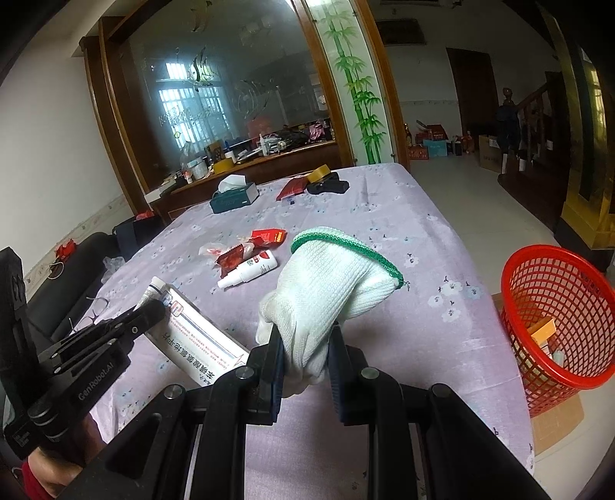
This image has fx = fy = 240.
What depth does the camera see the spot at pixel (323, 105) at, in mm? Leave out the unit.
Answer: 899
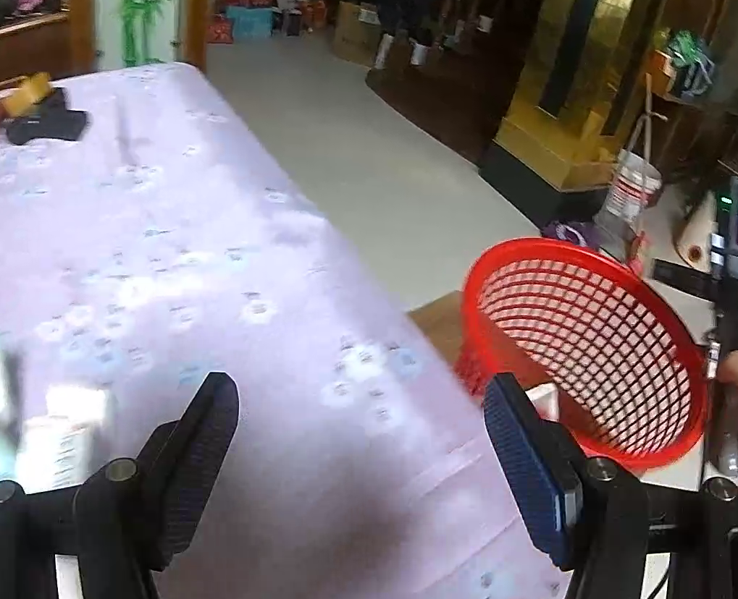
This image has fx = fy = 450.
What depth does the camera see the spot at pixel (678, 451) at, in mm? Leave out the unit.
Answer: 217
